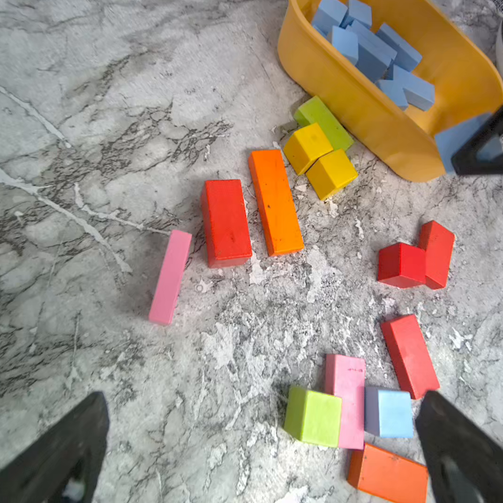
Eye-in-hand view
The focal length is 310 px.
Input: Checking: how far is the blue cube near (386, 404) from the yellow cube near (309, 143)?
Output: They're about 20.0 cm apart.
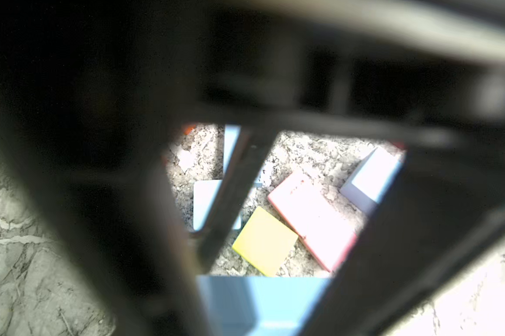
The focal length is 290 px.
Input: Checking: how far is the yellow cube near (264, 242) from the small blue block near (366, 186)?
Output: They're about 7.0 cm apart.
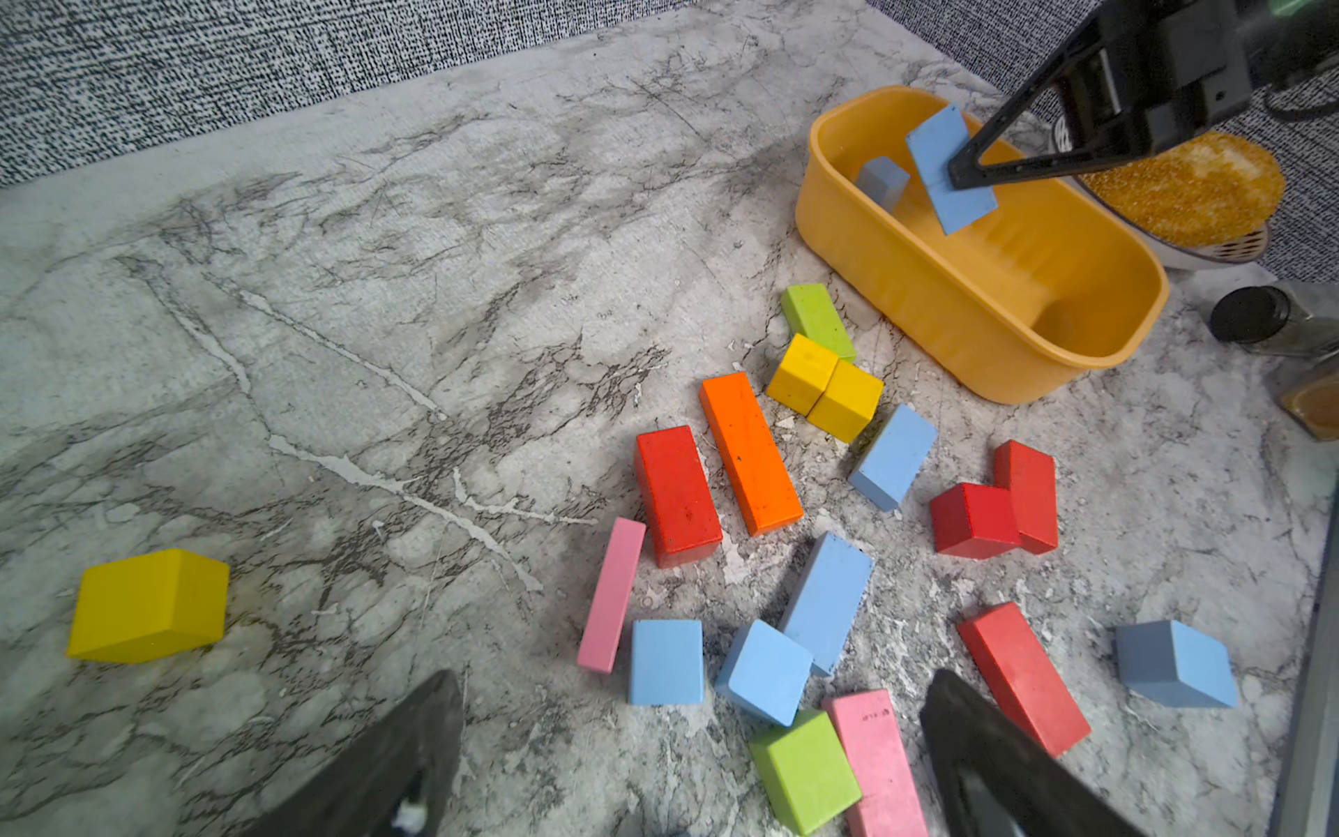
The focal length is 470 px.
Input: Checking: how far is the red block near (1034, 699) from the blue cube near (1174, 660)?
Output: They're about 7.3 cm apart.
